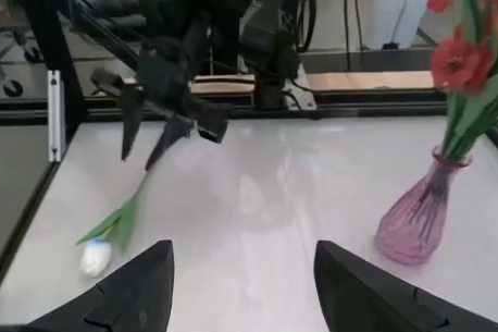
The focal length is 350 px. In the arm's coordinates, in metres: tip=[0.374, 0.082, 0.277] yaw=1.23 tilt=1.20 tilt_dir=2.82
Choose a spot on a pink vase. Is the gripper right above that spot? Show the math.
Pink vase: at (410, 229)
Where the gripper would land: below the picture
Offset right in the picture ≈ 0.197 m
Offset up in the picture ≈ 0.199 m
Picture right, in the arm's axes = (cos(yaw), sin(yaw)) = (cos(1.23), sin(1.23)) = (0.334, 0.942)
Picture up, in the arm's axes = (-sin(yaw), cos(yaw)) = (-0.942, 0.334)
Move = offset right × picture right + offset up × picture up = 0.197 × (0.334, 0.942) + 0.199 × (-0.942, 0.334) = (-0.122, 0.252) m
Target = tip + move = (0.374, 0.082) + (-0.122, 0.252) = (0.252, 0.334) m
Distance to move = √((-0.122)² + 0.252²) = 0.280 m
Lined up (within 0.02 m)? 0.280 ≥ 0.02, so no
